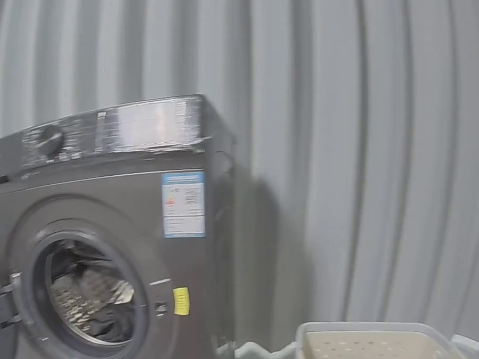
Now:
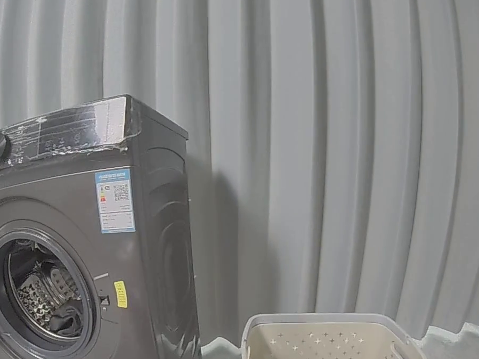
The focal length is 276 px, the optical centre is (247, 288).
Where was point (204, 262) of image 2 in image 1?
[240, 267]
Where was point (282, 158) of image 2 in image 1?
[321, 166]
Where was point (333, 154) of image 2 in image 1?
[371, 164]
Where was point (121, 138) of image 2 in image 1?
[196, 139]
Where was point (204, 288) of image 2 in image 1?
[239, 294]
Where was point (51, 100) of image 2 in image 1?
[88, 99]
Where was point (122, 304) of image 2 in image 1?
[182, 312]
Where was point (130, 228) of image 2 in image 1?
[199, 233]
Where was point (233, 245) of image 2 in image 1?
[270, 251]
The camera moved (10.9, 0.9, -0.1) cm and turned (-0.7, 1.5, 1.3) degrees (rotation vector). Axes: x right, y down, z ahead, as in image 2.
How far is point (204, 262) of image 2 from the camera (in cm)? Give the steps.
Same point in image 1: (240, 267)
Lens distortion: small
Without the rotation = (240, 267) rotated by (0.7, -1.5, -1.3) degrees = (232, 264)
Parallax in x = 232 − 204 = 28 px
Pixels from centre = 232 − 247 = -15 px
Depth = (focal length × move right − pixels from centre × move ahead) ÷ parallax = (276 × 10.9 − (-15) × (-0.1)) ÷ 28 = (3008.4 − 1.5) ÷ 28 = 3006.9 ÷ 28 = 107.4 cm
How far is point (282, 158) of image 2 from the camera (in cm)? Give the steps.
Same point in image 1: (321, 166)
Lens distortion: too large to triangulate
Depth by eye ≈ 93.7 cm
